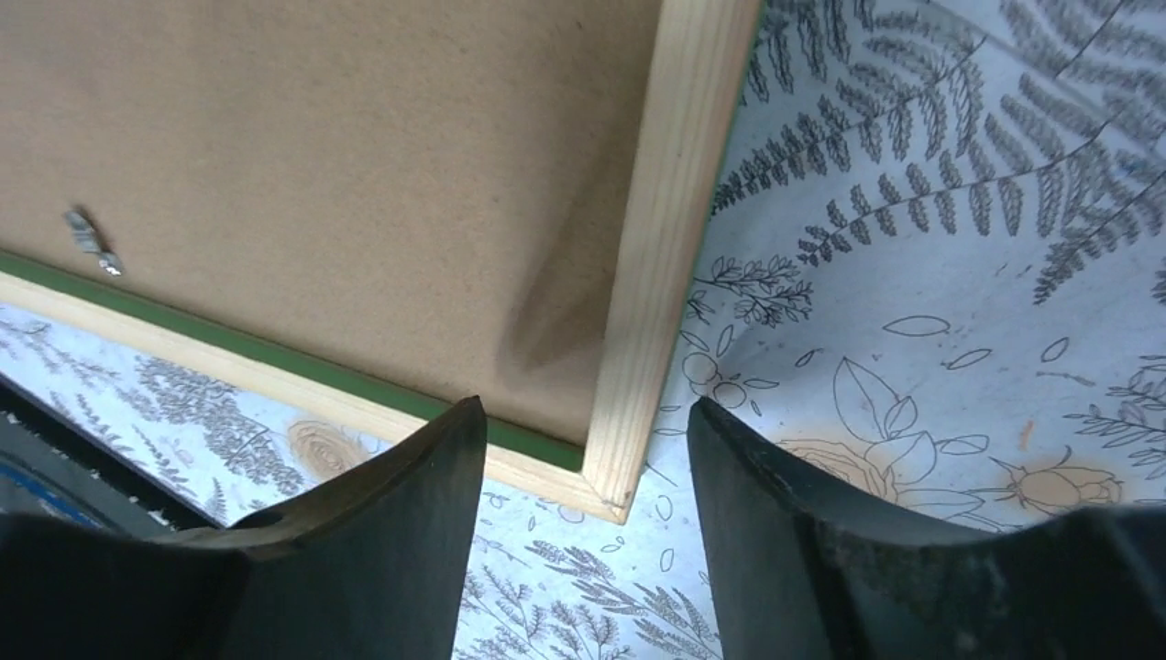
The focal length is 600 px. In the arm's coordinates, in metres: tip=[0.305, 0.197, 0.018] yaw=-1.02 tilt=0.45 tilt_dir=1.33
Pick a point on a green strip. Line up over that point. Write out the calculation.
Green strip: at (516, 439)
Going straight down, the gripper lands at: (589, 401)
Gap right in the picture ≈ -0.020 m
Gap up in the picture ≈ -0.016 m
Picture right, in the arm's axes = (cos(yaw), sin(yaw)) = (cos(-1.02), sin(-1.02)) = (0.523, -0.852)
Picture up, in the arm's axes = (-sin(yaw), cos(yaw)) = (0.852, 0.523)
Move = gap right × picture right + gap up × picture up = -0.020 × (0.523, -0.852) + (-0.016) × (0.852, 0.523) = (-0.024, 0.009) m
New position = tip + move = (0.305, 0.197) + (-0.024, 0.009) = (0.281, 0.206) m
Distance to move = √((-0.024)² + 0.009²) = 0.026 m
Already lined up (within 0.02 m)? 0.026 ≥ 0.02, so no
